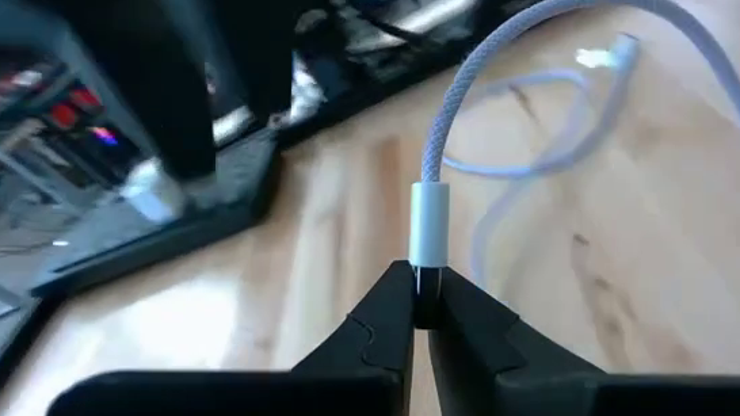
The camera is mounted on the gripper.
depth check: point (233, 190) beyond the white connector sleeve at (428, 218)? Yes
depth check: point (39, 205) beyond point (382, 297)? Yes
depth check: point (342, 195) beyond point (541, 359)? Yes
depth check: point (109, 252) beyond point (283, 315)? Yes
